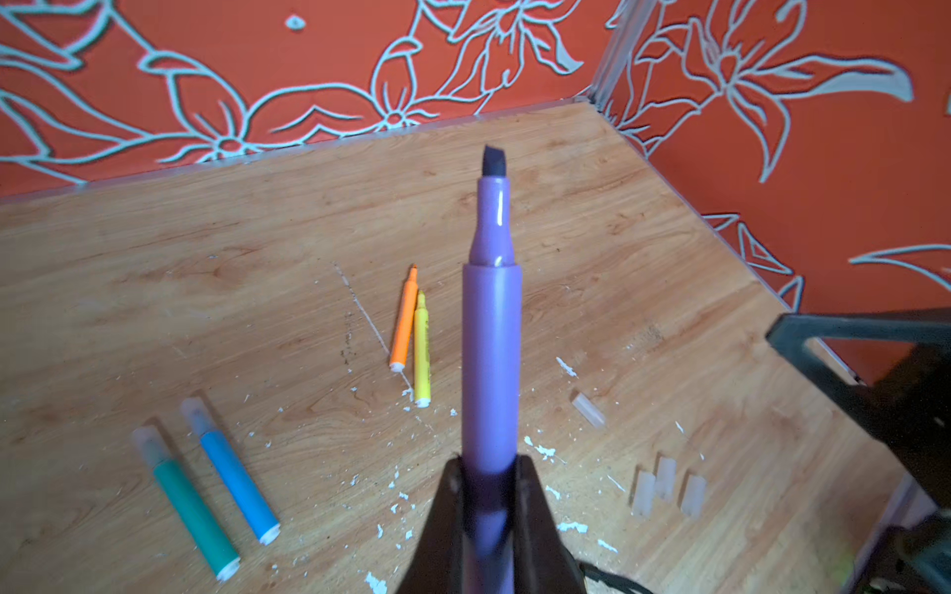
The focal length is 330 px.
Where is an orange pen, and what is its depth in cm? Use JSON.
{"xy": [404, 318], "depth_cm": 36.3}
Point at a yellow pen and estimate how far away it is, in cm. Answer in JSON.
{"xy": [422, 350], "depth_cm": 34.8}
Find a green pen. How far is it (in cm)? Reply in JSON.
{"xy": [189, 508], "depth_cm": 25.5}
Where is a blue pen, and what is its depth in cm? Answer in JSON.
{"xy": [234, 483], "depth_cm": 26.7}
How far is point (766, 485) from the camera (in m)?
0.360
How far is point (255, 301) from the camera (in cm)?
35.4
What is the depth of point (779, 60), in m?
0.485
